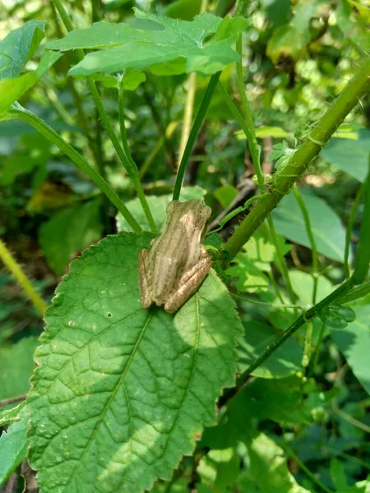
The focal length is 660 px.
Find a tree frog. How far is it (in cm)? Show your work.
Location: (175, 257)
Edges: (158, 305), (196, 200)
Size in pixels = sqrt((196 - 158)^2 + (305 - 200)^2) = 112 px
Physical size ≈ 3.8 cm
Distance from the camera = focal length * physical size / size in pixels = 660 * 3.8 / 112 = 22.4 cm
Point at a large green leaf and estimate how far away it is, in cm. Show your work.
Location: (156, 45)
Edges: (48, 47), (235, 39)
Size in pixels = sqrt((235 - 48)^2 + (47 - 39)^2) = 187 px
Physical size ≈ 5.3 cm
Distance from the camera = focal length * physical size / size in pixels = 660 * 5.3 / 187 = 18.7 cm
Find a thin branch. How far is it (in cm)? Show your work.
Location: (74, 158)
Edges: (18, 107), (140, 227)
Size in pixels = sqrt((140 - 18)^2 + (227 - 107)^2) = 171 px
Physical size ≈ 5.6 cm
Distance from the camera = focal length * physical size / size in pixels = 660 * 5.6 / 171 = 21.6 cm
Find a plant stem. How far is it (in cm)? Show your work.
Location: (131, 161)
Edges: (122, 77), (153, 232)
Size in pixels = sqrt((153 - 122)^2 + (232 - 77)^2) = 158 px
Physical size ≈ 5.3 cm
Distance from the camera = focal length * physical size / size in pixels = 660 * 5.3 / 158 = 22.1 cm
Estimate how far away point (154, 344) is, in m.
0.207
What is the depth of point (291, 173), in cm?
21.1
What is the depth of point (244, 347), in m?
0.279
